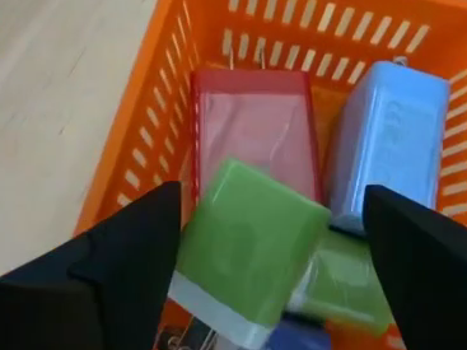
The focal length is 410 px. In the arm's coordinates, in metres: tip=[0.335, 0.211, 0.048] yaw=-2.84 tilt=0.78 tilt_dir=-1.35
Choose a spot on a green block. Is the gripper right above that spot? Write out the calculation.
Green block: pixel (242, 238)
Where the gripper would land: (270, 200)
Error right in the image ≈ -0.008 m
Error up in the image ≈ -0.010 m
Image right, in the arm's axes = (cos(yaw), sin(yaw)) = (cos(-2.84), sin(-2.84)) = (-0.955, -0.297)
Image up, in the arm's axes = (-sin(yaw), cos(yaw)) = (0.297, -0.955)
Move = error right · image right + error up · image up = -0.008 · (-0.955, -0.297) + (-0.010) · (0.297, -0.955) = (0.005, 0.012) m
Target = tip + move = (0.335, 0.211) + (0.005, 0.012) = (0.340, 0.223) m
Length of the move = √(0.005² + 0.012²) = 0.013 m
Lined up (within 0.02 m)? 0.013 < 0.02, so yes
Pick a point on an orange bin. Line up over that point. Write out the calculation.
Orange bin: pixel (140, 98)
Where the gripper would land: (270, 200)
Error right in the image ≈ -0.037 m
Error up in the image ≈ 0.029 m
Image right, in the arm's axes = (cos(yaw), sin(yaw)) = (cos(-2.84), sin(-2.84)) = (-0.955, -0.297)
Image up, in the arm's axes = (-sin(yaw), cos(yaw)) = (0.297, -0.955)
Move = error right · image right + error up · image up = -0.037 · (-0.955, -0.297) + 0.029 · (0.297, -0.955) = (0.044, -0.017) m
Target = tip + move = (0.335, 0.211) + (0.044, -0.017) = (0.379, 0.194) m
Length of the move = √(0.044² + (-0.017)²) = 0.047 m
Lined up before moving (within 0.02 m)? 0.047 ≥ 0.02, so no
